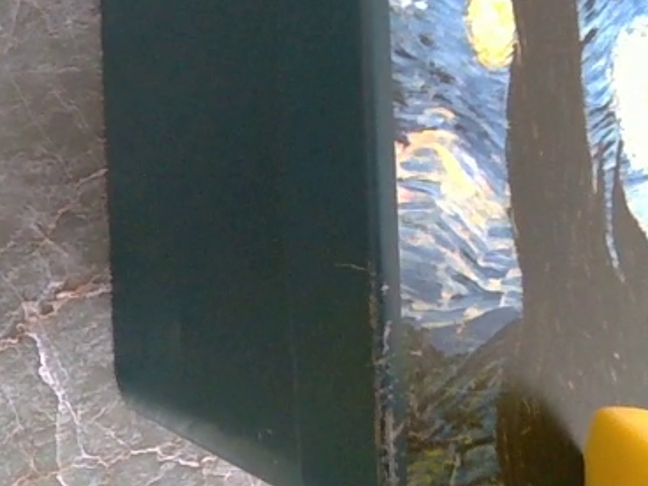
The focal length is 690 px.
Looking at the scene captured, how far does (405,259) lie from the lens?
2.97 inches

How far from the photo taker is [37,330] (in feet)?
0.399

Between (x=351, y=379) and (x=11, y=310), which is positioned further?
(x=11, y=310)

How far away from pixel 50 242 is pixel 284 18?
6.6 cm

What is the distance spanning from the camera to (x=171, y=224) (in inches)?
4.37

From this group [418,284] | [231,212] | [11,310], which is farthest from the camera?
[11,310]

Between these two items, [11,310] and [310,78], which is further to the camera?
[11,310]

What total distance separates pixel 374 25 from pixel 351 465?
0.160 ft

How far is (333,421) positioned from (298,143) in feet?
0.108

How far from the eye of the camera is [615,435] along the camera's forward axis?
0.093 meters

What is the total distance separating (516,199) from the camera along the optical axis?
0.287 ft

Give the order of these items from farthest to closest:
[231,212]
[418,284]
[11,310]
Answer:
[11,310], [231,212], [418,284]

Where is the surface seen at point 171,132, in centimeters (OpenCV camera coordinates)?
(-2.5, -1.8, 10.9)

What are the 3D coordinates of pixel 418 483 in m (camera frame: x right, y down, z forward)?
(0.010, 0.026, 0.079)

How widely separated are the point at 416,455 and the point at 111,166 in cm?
7.9

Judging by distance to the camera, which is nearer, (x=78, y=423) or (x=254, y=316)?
(x=254, y=316)

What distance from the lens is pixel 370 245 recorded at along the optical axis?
0.076 metres

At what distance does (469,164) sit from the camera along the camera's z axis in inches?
3.20

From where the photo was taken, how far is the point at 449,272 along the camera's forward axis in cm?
8.0

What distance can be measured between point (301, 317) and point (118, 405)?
6.4cm

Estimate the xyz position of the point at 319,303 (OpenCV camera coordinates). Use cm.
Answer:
(-0.1, 0.7, 8.3)

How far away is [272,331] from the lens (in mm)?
91
